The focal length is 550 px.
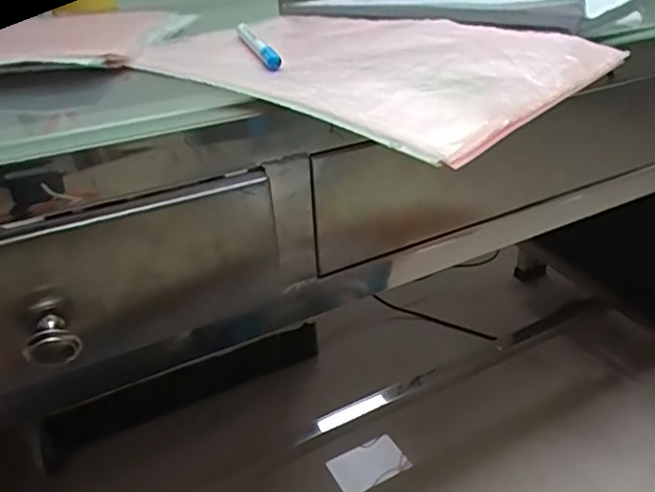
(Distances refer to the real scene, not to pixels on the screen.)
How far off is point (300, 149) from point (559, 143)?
0.221m

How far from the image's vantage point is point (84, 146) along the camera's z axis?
0.901 ft

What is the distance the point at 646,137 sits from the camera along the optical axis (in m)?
0.479

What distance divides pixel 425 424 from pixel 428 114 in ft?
2.793

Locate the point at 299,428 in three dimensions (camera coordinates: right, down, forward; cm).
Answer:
(-4.6, 29.7, 90.2)

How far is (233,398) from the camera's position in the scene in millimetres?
1156

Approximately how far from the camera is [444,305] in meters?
1.412

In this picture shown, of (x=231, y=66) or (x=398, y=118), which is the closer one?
(x=398, y=118)

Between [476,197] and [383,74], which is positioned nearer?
[383,74]

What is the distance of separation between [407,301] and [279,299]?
1.022 m

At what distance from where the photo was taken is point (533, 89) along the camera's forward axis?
29.9 centimetres

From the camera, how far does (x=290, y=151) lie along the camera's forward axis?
0.326 metres

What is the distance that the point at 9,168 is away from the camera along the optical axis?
264 millimetres

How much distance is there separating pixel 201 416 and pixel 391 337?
0.479m

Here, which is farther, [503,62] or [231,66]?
[231,66]

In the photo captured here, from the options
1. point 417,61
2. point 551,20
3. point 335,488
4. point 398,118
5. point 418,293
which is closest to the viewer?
point 398,118

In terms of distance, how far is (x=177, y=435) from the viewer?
1064 millimetres

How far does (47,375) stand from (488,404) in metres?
0.884

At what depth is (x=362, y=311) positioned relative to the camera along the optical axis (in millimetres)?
1302

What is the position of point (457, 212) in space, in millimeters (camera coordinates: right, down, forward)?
(95, -25, 407)

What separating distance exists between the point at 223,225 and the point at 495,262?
1.197 m

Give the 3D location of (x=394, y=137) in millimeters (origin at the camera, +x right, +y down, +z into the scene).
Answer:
(31, -50, 253)

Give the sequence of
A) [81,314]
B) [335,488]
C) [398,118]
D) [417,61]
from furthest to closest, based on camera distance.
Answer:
[335,488], [417,61], [81,314], [398,118]
